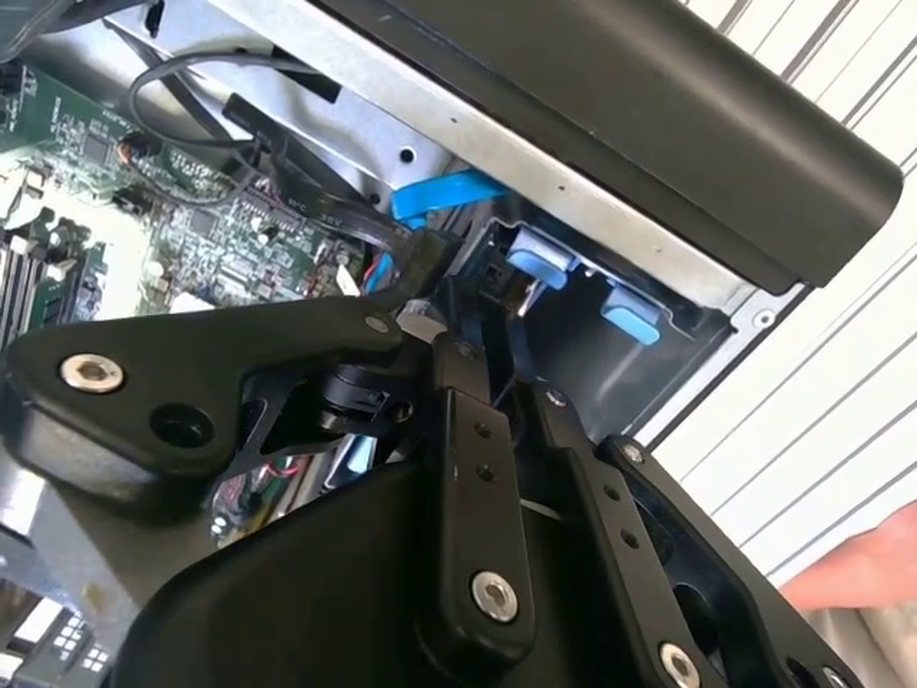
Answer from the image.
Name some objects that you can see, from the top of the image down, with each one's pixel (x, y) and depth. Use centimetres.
- black cable: [176, 65], 18.6 cm
- black cable: [178, 85], 27.6 cm
- green circuit board: [56, 142], 28.3 cm
- black cable: [237, 189], 28.4 cm
- blue flat cable: [410, 204], 14.3 cm

